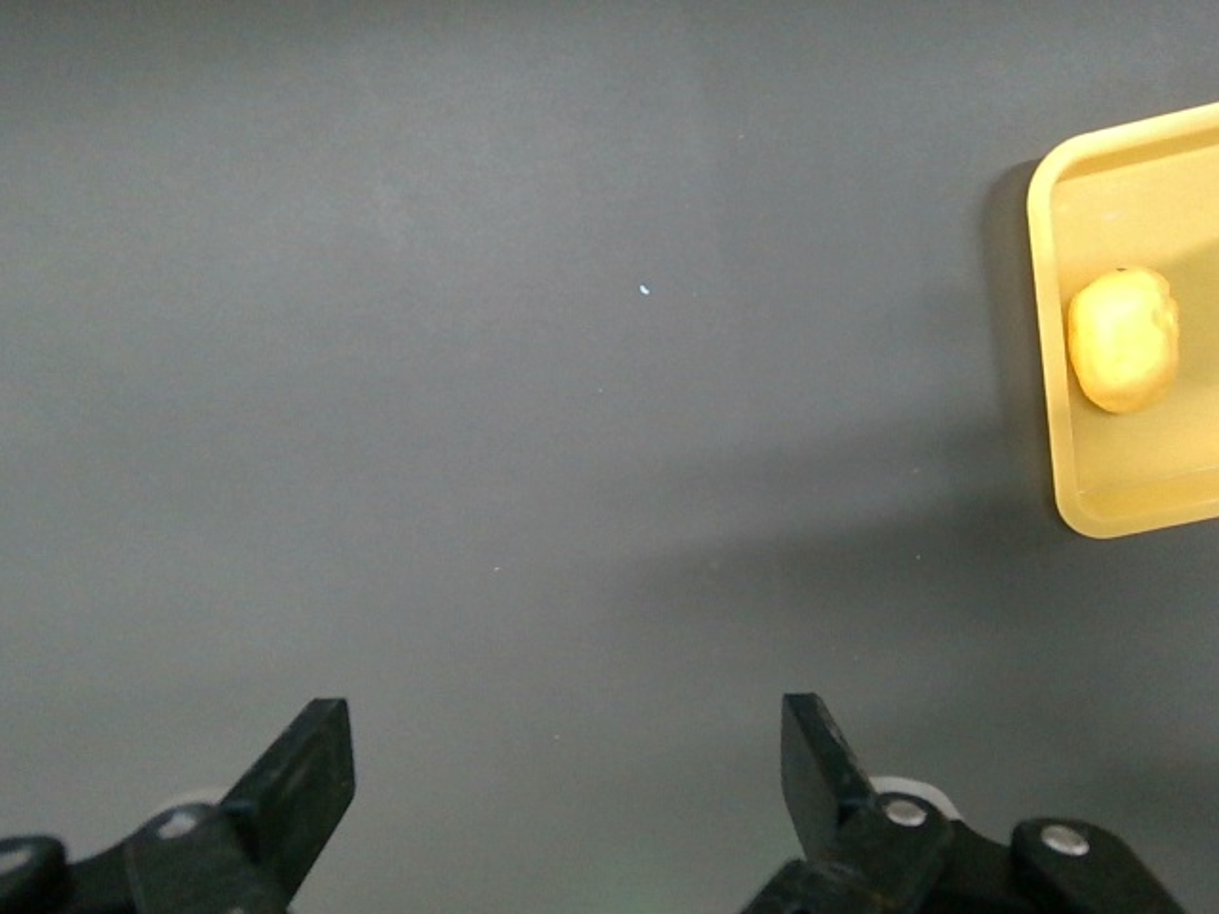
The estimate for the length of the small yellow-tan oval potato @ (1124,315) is 9 centimeters.
